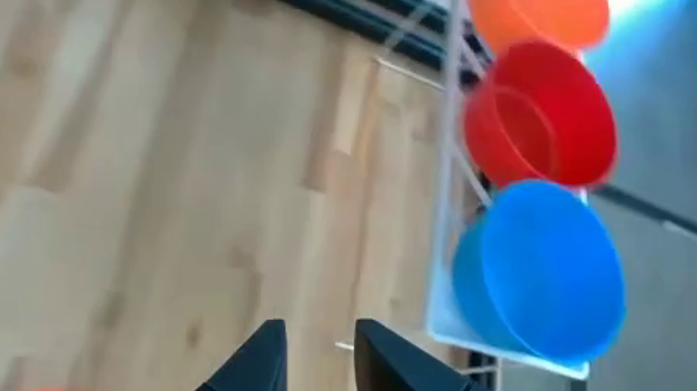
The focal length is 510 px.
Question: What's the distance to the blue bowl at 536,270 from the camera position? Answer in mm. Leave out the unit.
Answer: 368

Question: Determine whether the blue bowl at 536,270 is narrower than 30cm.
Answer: Yes

